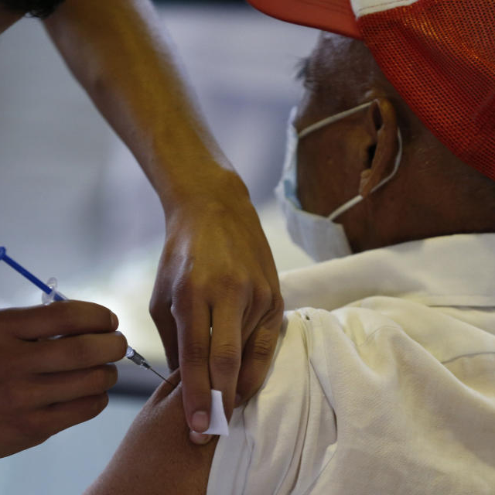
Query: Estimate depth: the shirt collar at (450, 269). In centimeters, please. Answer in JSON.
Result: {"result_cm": 66.6}
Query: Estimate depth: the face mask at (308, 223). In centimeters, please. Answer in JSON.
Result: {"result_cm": 76.3}
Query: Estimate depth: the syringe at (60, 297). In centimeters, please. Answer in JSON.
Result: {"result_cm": 60.8}
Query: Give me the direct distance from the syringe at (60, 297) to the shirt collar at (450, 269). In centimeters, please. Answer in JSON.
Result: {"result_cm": 24.7}
